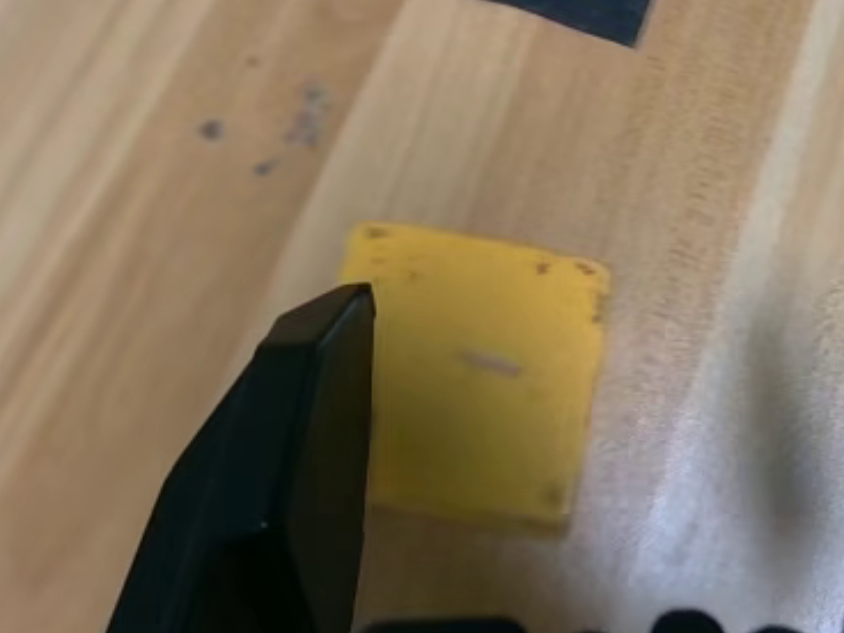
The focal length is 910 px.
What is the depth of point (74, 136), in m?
0.180
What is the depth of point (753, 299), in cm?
17.1
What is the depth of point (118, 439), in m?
0.163
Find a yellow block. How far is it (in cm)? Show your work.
Location: (489, 326)
Endpoints: (437, 512), (485, 238)
Apparent size = √((485 − 437)² + (512 − 238)²) = 278 px
True size ≈ 4.2 cm
Distance = focal length × true size ÷ apparent size = 910 × 4.2 ÷ 278 = 13.7 cm
